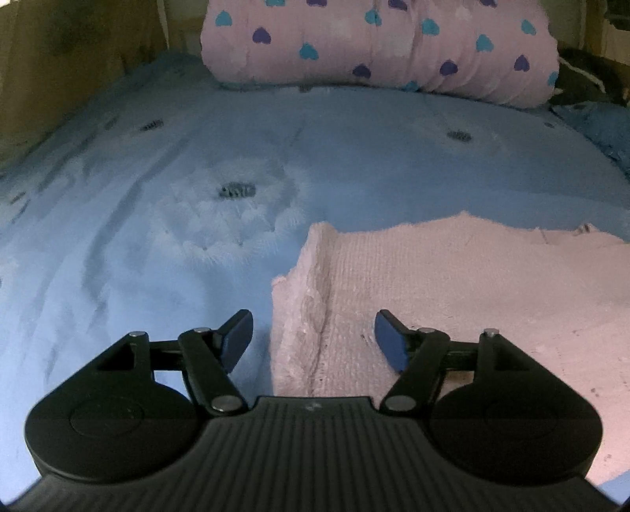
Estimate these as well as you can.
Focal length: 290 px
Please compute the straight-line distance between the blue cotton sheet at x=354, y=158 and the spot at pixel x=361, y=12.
The distance is about 37.7cm.

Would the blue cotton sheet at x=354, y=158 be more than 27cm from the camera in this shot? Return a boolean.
true

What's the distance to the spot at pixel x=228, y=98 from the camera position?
The spot at pixel x=228, y=98 sits about 58.2cm away.

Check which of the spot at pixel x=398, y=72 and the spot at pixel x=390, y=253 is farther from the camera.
The spot at pixel x=398, y=72, by depth.

